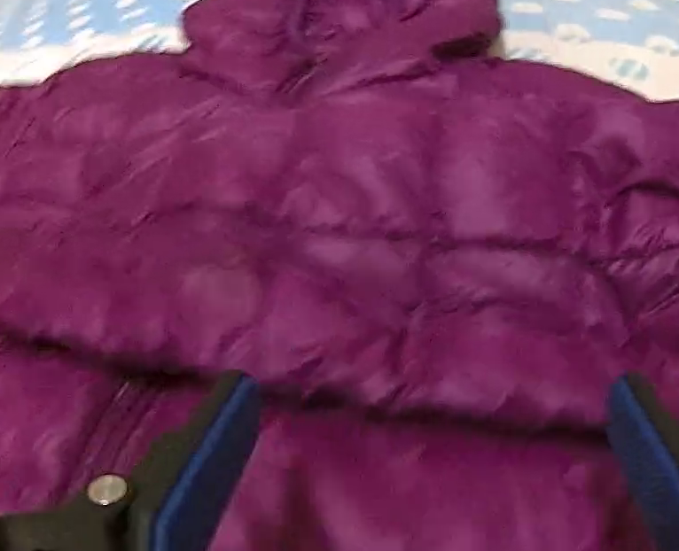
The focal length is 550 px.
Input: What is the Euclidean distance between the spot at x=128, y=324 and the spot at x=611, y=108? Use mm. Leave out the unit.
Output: 218
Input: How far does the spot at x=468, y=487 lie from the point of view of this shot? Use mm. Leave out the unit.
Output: 141
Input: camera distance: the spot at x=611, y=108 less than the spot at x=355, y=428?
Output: no
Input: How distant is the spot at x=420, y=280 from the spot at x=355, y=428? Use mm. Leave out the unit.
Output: 60
